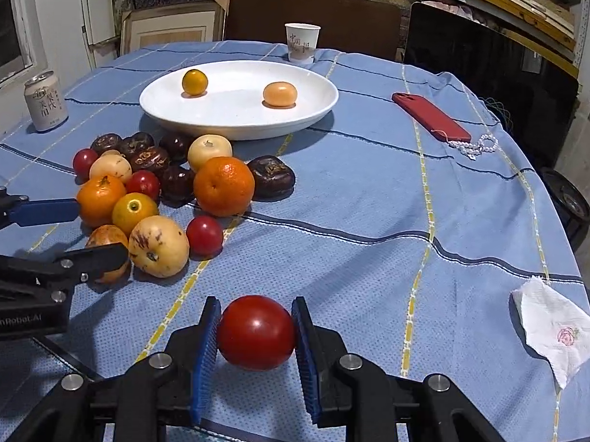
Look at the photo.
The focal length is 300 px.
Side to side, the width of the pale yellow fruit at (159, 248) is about 4 cm.
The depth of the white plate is 36 cm.
